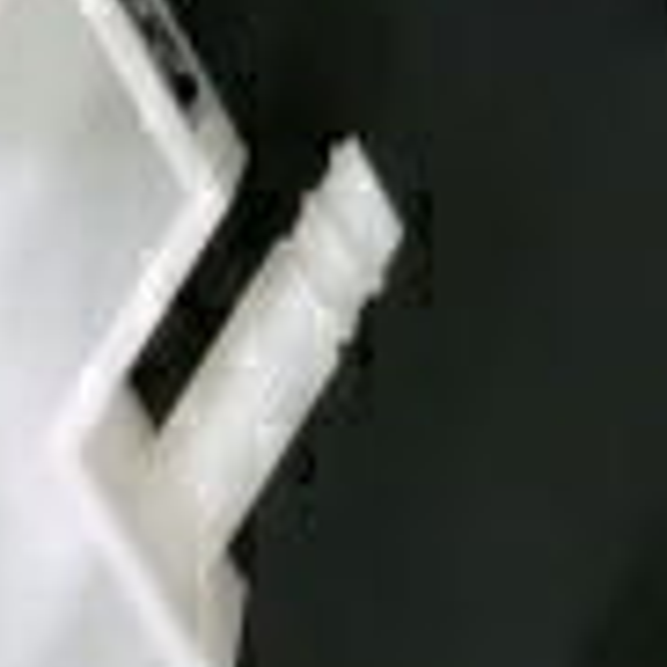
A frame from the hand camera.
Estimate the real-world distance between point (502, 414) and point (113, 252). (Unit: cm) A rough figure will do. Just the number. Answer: 7
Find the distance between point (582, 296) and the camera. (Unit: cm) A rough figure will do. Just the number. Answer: 20
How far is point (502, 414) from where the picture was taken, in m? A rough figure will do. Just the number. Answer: 0.20
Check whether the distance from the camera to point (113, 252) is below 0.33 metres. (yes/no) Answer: yes
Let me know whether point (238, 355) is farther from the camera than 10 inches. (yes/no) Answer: no
